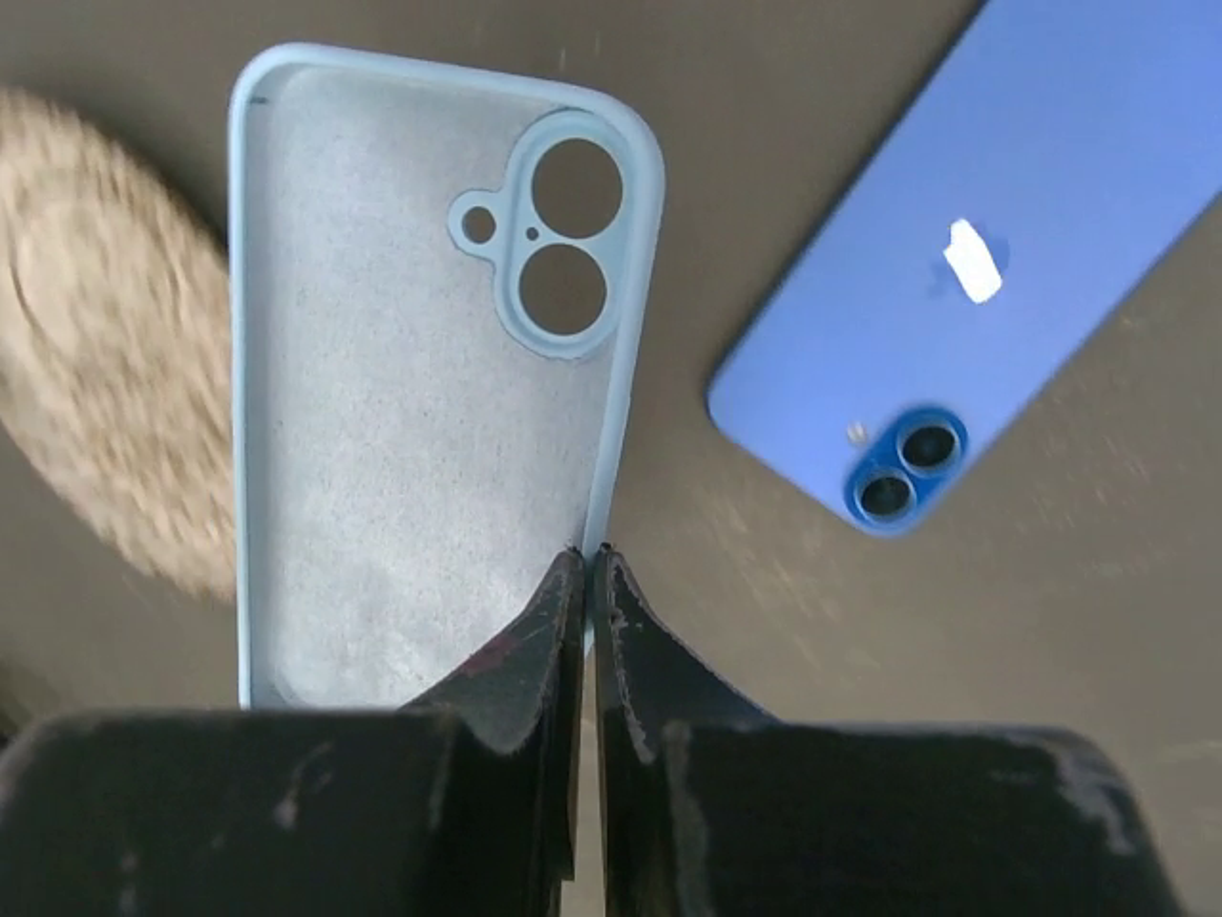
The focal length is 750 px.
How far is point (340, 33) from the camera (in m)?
0.212
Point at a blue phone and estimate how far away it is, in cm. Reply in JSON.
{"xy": [1054, 157], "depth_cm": 18.0}
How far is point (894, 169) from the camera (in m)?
0.188
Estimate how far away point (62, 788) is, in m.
0.032
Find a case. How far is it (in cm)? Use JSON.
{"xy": [426, 438], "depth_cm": 15.3}
